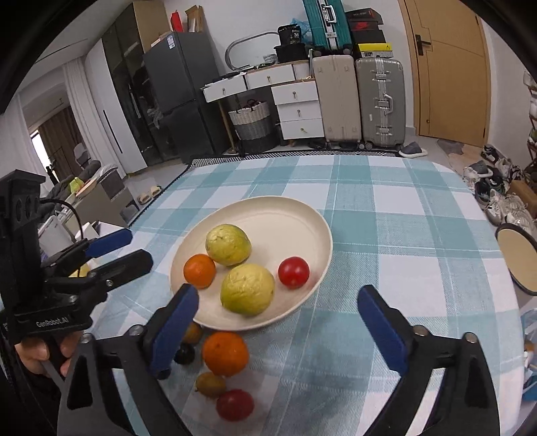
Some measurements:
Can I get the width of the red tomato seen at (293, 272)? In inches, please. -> 1.2
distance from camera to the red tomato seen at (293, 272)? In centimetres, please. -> 18.7
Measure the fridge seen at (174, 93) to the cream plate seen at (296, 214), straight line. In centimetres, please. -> 207.8
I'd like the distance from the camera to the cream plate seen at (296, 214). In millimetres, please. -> 273
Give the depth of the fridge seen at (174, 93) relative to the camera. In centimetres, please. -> 148.6
